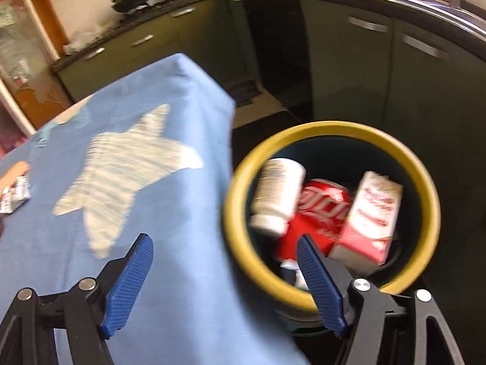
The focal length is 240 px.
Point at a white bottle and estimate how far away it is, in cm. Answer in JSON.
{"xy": [278, 195], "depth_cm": 25.1}
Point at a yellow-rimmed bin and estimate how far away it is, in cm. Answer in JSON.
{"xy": [416, 173], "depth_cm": 19.7}
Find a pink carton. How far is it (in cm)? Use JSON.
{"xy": [367, 222], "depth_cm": 20.6}
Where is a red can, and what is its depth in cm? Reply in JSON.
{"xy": [318, 218], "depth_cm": 24.8}
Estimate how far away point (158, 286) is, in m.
0.15
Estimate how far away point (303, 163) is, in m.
0.31
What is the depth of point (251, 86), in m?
1.66
